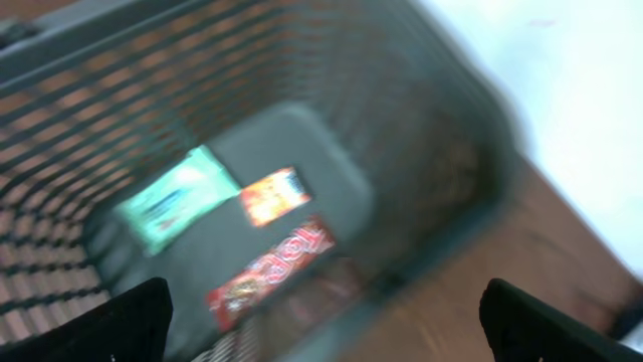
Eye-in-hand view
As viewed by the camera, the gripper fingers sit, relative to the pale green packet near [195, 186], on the right.
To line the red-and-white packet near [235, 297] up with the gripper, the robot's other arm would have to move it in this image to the right.
